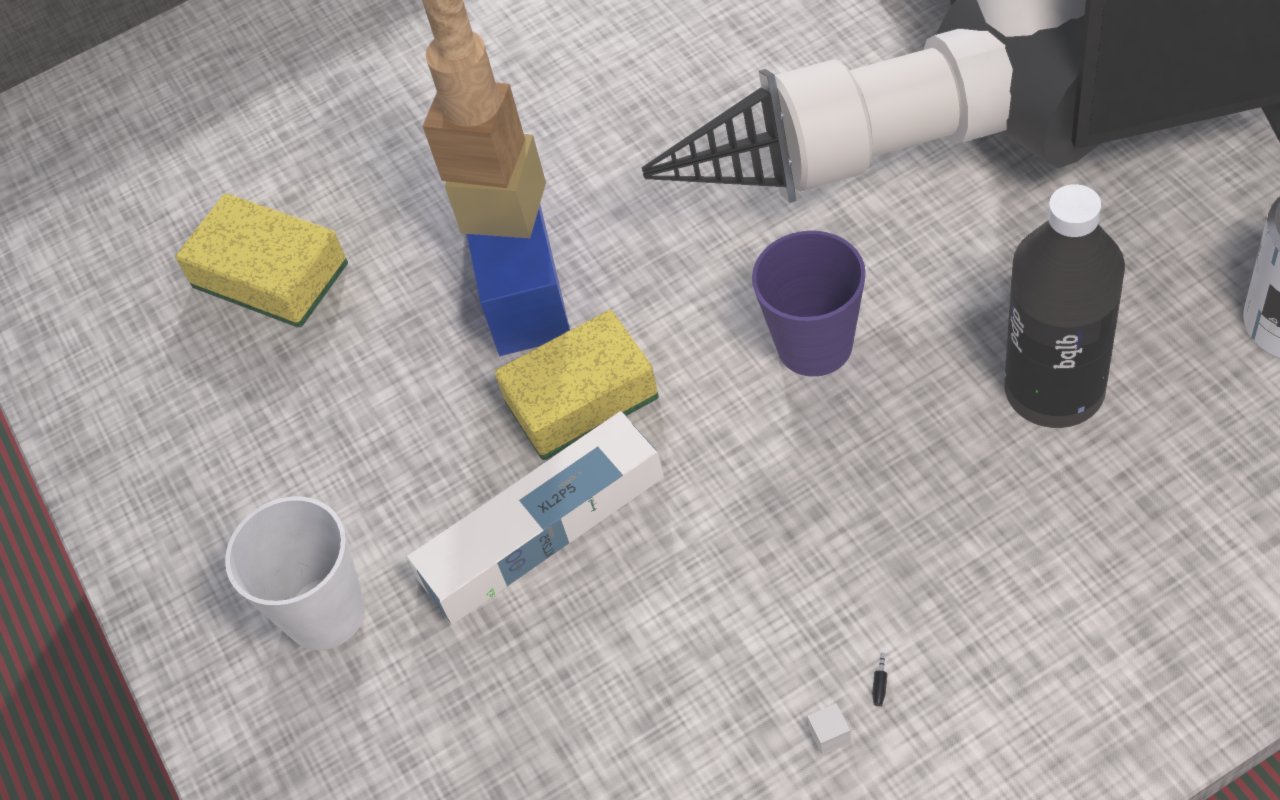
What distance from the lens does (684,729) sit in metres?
1.100

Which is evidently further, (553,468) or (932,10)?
(932,10)

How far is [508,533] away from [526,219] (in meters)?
0.233

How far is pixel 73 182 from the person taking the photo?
4.728ft

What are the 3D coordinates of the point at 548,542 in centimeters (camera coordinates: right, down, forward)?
(-6.1, 9.6, 116.8)

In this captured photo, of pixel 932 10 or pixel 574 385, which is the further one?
pixel 932 10

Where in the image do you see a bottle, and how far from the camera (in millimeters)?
[1063, 313], 1077 millimeters

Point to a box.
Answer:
(536, 517)

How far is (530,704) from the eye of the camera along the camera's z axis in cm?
112.4

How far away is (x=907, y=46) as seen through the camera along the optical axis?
1399 millimetres

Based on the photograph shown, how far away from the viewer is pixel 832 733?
1.065 metres

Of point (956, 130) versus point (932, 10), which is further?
point (932, 10)

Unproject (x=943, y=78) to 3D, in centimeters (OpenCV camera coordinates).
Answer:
(21.1, -22.3, 120.8)

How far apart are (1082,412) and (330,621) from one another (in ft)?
1.704

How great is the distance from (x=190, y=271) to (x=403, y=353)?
18.4 cm

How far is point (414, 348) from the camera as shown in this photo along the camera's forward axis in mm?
1297

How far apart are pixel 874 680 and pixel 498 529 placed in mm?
266

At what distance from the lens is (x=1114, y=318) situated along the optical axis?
1105mm

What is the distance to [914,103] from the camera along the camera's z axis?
1205 millimetres
